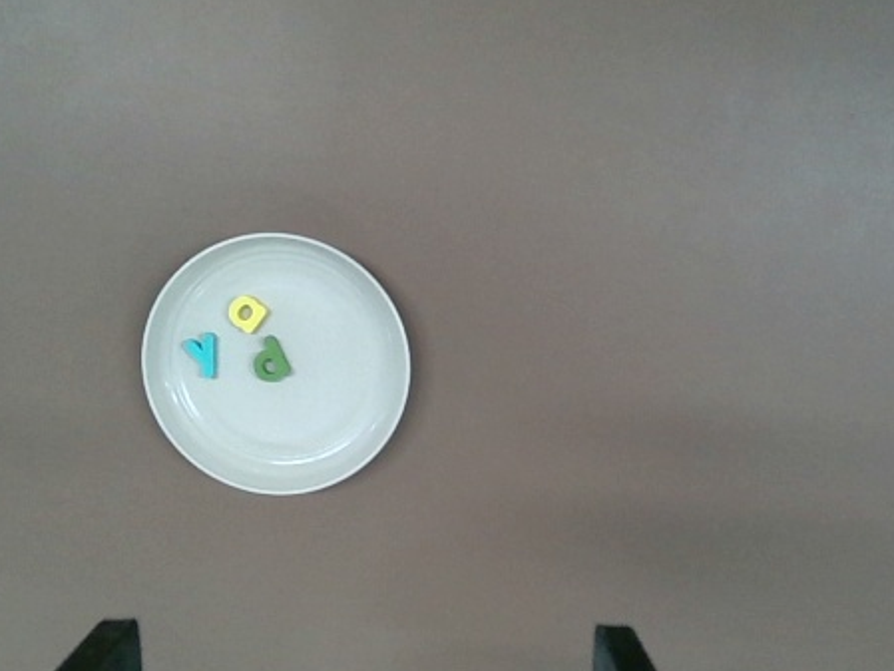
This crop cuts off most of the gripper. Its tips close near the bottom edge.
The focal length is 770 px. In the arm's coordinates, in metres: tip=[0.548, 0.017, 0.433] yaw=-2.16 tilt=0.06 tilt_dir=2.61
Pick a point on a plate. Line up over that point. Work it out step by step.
Plate: at (281, 407)
Where the gripper would land: (402, 342)
Gap right in the picture ≈ -0.094 m
Gap up in the picture ≈ -0.053 m
Picture right, in the arm's axes = (cos(yaw), sin(yaw)) = (cos(-2.16), sin(-2.16)) = (-0.556, -0.831)
Picture up, in the arm's axes = (-sin(yaw), cos(yaw)) = (0.831, -0.556)
Move = gap right × picture right + gap up × picture up = -0.094 × (-0.556, -0.831) + (-0.053) × (0.831, -0.556) = (0.008, 0.108) m
New position = tip + move = (0.548, 0.017) + (0.008, 0.108) = (0.556, 0.125) m
Distance to move = √(0.008² + 0.108²) = 0.108 m
Lined up already (within 0.02 m)? 0.108 ≥ 0.02, so no
